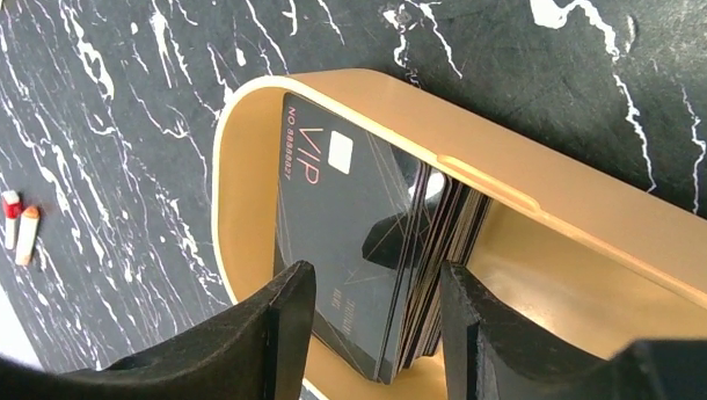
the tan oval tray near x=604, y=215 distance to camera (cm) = 9.7
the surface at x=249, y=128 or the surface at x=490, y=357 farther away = surface at x=249, y=128
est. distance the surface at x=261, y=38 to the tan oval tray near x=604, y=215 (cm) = 15.5
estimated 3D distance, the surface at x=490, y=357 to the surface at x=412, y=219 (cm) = 6.7
